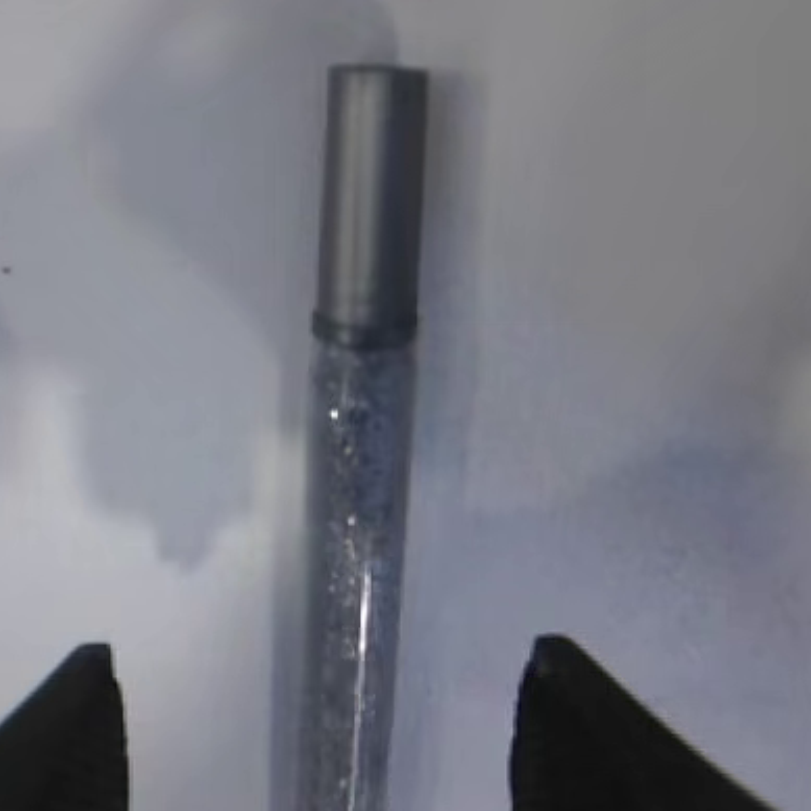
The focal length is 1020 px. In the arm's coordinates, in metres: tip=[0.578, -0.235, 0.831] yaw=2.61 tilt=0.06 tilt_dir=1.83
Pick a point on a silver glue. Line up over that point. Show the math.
Silver glue: at (353, 601)
Spot straight below the gripper: (305, 571)
Error right in the picture ≈ 0.006 m
Error up in the picture ≈ -0.005 m
Picture right, in the arm's axes = (cos(yaw), sin(yaw)) = (cos(2.61), sin(2.61)) = (-0.862, 0.507)
Picture up, in the arm's axes = (-sin(yaw), cos(yaw)) = (-0.507, -0.862)
Move = error right · picture right + error up · picture up = 0.006 · (-0.862, 0.507) + (-0.005) · (-0.507, -0.862) = (-0.003, 0.007) m
New position = tip + move = (0.578, -0.235) + (-0.003, 0.007) = (0.575, -0.228) m
Length of the move = √((-0.003)² + 0.007²) = 0.008 m
Lined up already (within 0.02 m)? 0.008 < 0.02, so yes
